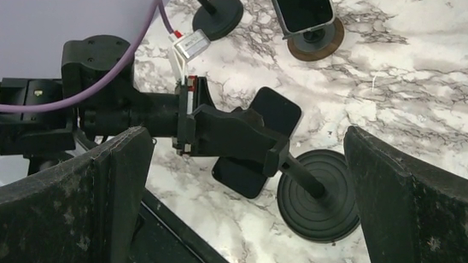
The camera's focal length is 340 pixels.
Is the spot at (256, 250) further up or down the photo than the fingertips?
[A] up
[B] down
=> B
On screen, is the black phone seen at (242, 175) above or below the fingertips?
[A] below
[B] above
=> A
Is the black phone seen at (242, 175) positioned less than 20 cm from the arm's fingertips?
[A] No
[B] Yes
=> A
